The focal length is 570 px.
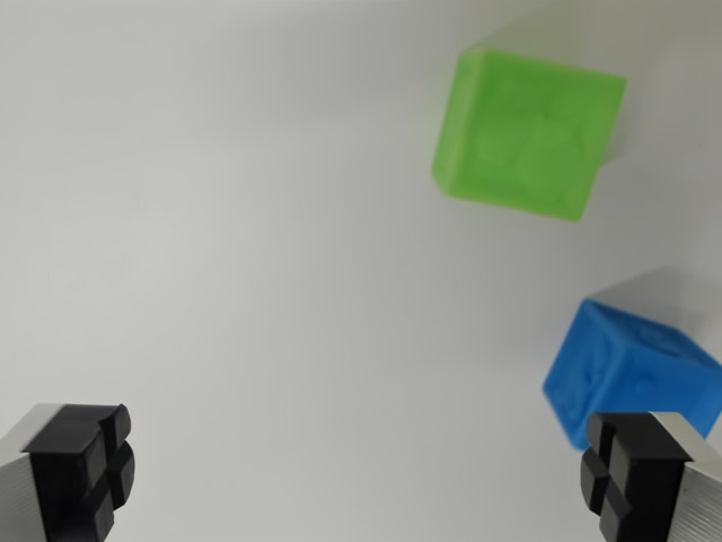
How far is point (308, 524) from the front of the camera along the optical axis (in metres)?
0.330

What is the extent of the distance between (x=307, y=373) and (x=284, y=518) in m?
0.093

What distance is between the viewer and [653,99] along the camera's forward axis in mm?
261

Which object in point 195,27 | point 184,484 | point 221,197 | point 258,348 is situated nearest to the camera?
point 195,27

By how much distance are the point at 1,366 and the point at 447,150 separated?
0.253m

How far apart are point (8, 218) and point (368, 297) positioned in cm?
17.7

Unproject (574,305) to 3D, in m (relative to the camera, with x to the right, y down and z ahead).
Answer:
(0.104, 0.017, 0.290)

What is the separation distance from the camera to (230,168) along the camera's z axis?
27.0cm

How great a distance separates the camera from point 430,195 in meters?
0.274

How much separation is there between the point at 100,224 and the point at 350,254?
12.1cm

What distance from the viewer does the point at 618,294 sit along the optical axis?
28.9cm

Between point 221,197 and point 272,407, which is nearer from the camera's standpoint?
point 221,197

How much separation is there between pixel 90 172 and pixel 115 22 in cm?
6.8

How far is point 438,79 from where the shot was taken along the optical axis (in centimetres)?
25.8

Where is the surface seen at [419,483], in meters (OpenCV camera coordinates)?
(0.028, 0.118, 0.322)

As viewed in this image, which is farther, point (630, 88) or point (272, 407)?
point (272, 407)

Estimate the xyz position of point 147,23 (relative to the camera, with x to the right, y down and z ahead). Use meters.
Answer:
(-0.097, -0.109, 0.251)

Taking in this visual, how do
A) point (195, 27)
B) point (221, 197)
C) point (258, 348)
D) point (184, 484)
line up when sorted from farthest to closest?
point (184, 484), point (258, 348), point (221, 197), point (195, 27)

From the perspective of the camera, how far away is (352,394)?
305 millimetres

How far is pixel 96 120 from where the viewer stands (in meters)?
0.263

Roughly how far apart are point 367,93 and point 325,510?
22.9cm

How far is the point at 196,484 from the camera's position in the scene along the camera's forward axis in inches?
12.67

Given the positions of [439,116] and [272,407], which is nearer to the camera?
[439,116]
